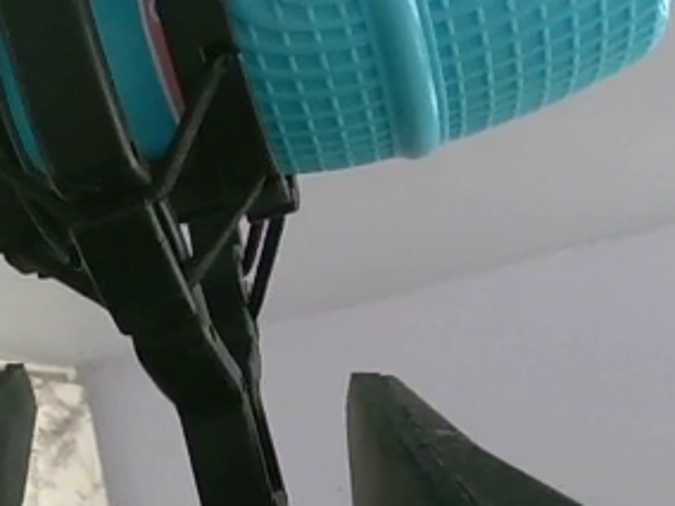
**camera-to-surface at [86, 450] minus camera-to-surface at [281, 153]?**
29.8 in

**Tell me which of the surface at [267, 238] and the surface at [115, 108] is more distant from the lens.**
the surface at [267, 238]

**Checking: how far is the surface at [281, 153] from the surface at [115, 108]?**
1.4 in

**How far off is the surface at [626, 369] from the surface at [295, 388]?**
12.8 in

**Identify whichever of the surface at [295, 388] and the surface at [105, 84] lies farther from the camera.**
the surface at [295, 388]

